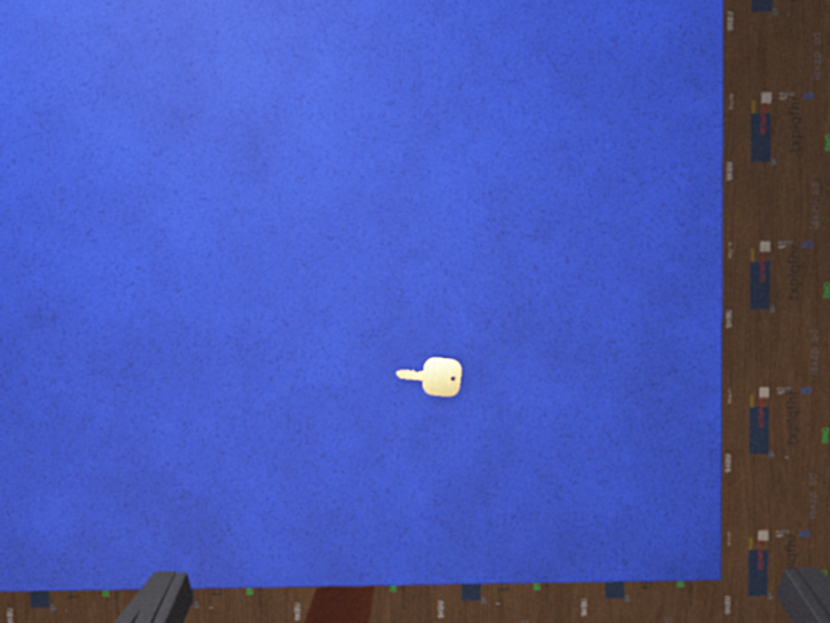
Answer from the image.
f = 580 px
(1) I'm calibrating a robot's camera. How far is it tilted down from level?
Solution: 87 deg.
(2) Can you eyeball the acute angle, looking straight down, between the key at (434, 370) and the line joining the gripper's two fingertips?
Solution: 6 deg.
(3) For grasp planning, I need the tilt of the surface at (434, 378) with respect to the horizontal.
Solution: 0 deg.
